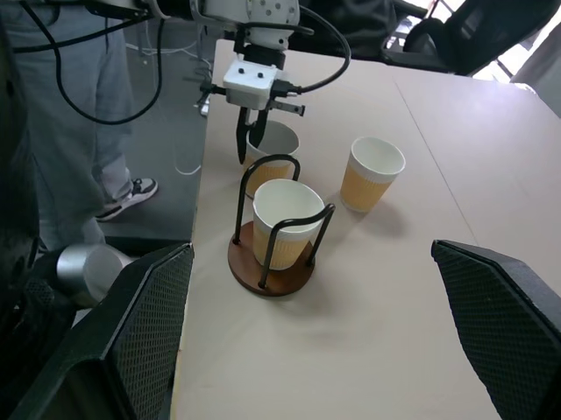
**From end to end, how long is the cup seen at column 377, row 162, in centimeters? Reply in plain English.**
At its longest, the cup seen at column 377, row 162 measures roughly 10.0 centimeters.

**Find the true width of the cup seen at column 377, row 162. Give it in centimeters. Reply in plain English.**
In reality, the cup seen at column 377, row 162 is 5.9 centimeters wide.

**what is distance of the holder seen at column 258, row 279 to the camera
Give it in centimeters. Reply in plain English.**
The range from the camera to the holder seen at column 258, row 279 is 37.8 centimeters.

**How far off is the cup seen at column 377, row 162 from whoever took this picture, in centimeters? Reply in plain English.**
The cup seen at column 377, row 162 sits 46.9 centimeters from the camera.

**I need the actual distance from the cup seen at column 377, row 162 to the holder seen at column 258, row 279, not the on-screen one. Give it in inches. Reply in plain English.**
The direct distance between the cup seen at column 377, row 162 and the holder seen at column 258, row 279 works out to 9.1 inches.

